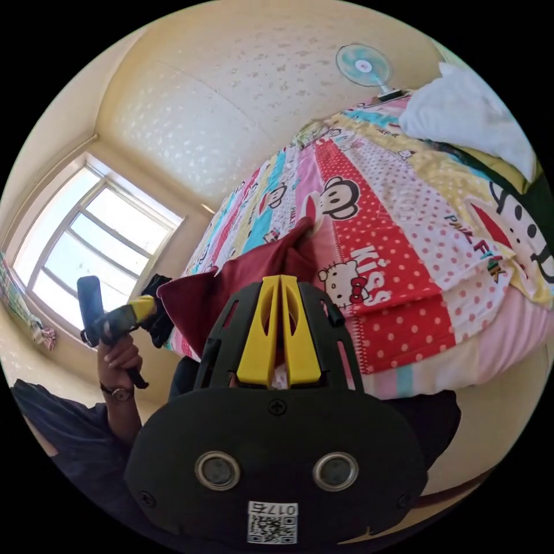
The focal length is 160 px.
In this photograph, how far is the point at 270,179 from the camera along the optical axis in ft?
2.995

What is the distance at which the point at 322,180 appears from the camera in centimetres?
46.2

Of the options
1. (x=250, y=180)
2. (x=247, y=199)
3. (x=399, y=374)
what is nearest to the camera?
(x=399, y=374)

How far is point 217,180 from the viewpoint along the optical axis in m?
1.668

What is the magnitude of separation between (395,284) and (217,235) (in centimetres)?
112.5

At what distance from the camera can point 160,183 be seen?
5.446 ft

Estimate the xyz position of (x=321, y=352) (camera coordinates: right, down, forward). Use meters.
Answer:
(0.020, 0.032, 0.066)

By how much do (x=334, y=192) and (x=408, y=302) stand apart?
357 mm

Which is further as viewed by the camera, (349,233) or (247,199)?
(247,199)

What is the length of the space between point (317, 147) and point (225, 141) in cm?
113.2

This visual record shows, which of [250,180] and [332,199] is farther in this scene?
[250,180]

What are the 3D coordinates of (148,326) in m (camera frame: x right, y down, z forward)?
(-0.762, 0.266, 0.759)

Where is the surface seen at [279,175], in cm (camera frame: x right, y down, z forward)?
(1.4, -64.9, 85.6)

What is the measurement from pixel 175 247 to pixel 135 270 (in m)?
0.585

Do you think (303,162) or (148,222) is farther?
(148,222)

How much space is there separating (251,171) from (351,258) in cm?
179.3

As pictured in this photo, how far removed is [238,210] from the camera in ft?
3.335

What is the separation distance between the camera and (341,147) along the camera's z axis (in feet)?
1.620

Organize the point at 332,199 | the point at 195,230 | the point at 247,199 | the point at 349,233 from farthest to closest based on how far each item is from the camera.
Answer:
the point at 195,230 → the point at 247,199 → the point at 332,199 → the point at 349,233

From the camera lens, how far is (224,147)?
1301 mm

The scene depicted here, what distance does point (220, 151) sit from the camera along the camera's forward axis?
134.3cm

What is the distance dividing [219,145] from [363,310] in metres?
1.974

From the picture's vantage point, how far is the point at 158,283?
0.919 meters
